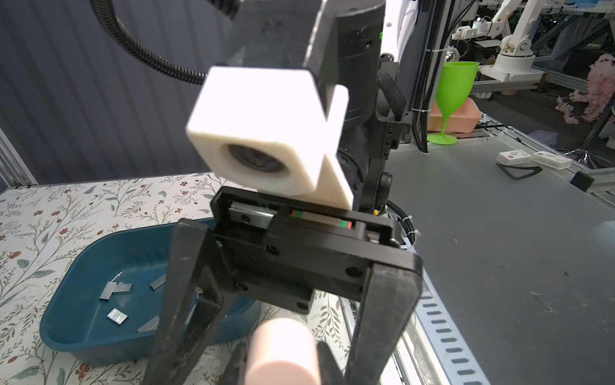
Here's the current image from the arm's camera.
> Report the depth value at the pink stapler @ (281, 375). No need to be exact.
about 7cm
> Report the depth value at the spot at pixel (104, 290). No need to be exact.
about 34cm
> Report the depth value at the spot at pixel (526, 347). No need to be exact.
about 32cm
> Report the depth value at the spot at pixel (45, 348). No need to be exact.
about 29cm
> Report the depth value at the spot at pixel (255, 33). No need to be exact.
about 7cm
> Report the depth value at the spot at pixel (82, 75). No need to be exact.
about 53cm
